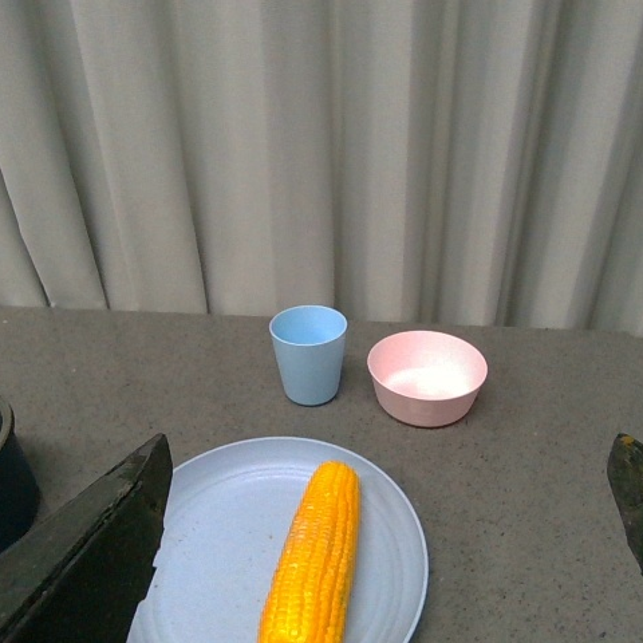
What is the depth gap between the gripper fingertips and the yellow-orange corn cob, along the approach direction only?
12.7 centimetres.
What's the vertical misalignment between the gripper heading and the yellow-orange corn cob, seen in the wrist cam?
Down by 22.7 centimetres.
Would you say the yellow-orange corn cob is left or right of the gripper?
Left.
